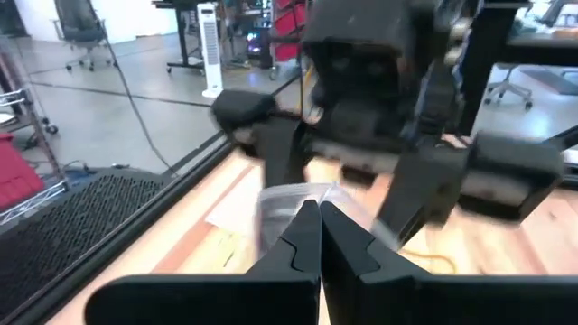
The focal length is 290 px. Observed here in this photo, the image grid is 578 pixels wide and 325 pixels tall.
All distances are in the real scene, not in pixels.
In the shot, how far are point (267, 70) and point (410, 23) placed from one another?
4048mm

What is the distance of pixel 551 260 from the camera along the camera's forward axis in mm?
355

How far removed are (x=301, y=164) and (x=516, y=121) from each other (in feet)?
10.694

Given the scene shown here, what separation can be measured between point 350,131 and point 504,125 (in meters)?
3.056

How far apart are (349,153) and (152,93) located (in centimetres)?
362.2

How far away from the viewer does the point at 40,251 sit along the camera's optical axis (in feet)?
1.794

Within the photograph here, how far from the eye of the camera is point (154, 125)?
2525 millimetres

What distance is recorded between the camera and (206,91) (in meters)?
3.341

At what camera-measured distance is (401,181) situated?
0.139 metres

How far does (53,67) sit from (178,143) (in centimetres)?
320.4

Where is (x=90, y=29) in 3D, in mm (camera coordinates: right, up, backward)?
(-2710, 1837, -3909)

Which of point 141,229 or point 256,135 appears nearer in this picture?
point 256,135

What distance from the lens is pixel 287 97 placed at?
3.223 metres

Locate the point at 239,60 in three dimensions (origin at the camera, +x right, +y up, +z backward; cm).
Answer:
(-71.5, 145.8, -404.2)

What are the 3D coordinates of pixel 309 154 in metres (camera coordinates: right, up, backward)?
(0.011, 0.007, -0.181)

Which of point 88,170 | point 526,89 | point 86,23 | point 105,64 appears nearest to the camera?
point 88,170

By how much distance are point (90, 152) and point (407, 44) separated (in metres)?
2.510

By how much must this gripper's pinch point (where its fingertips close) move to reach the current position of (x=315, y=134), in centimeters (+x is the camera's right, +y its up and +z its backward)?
(0.5, 3.8, -6.9)

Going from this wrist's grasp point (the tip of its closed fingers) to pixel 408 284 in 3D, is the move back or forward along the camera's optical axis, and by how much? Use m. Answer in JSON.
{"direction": "back", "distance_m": 0.069}

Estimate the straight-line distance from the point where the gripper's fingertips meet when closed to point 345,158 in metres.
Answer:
0.074

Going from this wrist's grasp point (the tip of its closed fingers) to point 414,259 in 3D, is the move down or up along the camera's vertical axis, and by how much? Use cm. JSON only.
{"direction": "down", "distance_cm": 9.6}

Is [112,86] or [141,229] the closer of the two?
[141,229]

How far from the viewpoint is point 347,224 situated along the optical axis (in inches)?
3.28

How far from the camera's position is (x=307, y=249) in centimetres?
6.8

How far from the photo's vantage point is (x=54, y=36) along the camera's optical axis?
4.347 metres

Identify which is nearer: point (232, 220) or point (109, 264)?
point (109, 264)

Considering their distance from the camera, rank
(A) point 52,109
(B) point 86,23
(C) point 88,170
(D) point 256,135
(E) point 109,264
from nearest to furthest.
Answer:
(D) point 256,135 → (E) point 109,264 → (C) point 88,170 → (A) point 52,109 → (B) point 86,23
